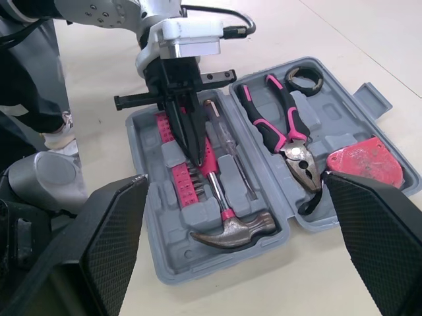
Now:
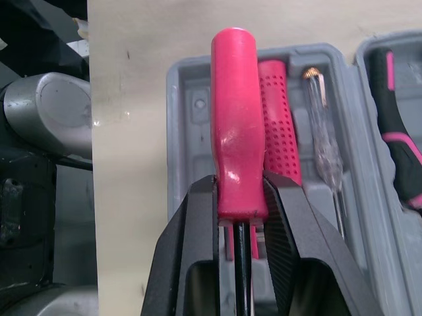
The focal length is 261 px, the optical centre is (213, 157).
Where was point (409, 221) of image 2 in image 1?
[275, 158]
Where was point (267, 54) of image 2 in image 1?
hidden
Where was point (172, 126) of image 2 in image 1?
[134, 145]
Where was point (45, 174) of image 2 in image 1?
[44, 221]
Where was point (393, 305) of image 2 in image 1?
[277, 201]
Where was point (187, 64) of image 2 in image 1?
[137, 114]
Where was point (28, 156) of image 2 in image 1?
[30, 207]
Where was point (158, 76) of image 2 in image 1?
[121, 127]
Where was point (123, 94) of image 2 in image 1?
[100, 141]
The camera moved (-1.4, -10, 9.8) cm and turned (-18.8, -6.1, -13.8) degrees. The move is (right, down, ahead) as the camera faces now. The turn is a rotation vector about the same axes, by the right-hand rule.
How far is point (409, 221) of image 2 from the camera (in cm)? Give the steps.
Same point in image 1: (275, 158)
Lens distortion: small
With the camera's turn undone = (275, 158) rotated by (18.8, 6.1, 13.8) degrees = (317, 89)
Parallax in y = 89 − 221 = -132 px
Pixels from centre = 89 − 157 = -68 px
Depth = (focal length × move down − pixels from centre × move ahead) / parallax = (261 × (-10) − (-68) × 9.8) / (-132) = (-2610 − (-666.4)) / (-132) = -1943.6 / (-132) = 14.7 cm
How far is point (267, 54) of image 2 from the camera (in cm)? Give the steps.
Same point in image 1: hidden, so can't triangulate
Depth ≈ 17.8 cm
